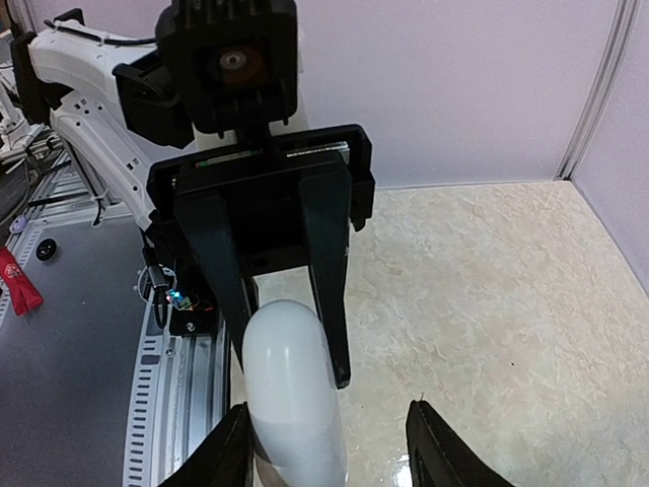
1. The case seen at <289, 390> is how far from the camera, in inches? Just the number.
3.4
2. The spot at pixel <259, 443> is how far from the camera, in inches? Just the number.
3.3
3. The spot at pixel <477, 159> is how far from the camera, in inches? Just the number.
25.3
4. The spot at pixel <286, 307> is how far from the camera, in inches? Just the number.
4.0
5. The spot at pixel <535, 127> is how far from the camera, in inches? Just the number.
23.1
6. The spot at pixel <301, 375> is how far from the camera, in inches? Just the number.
3.5
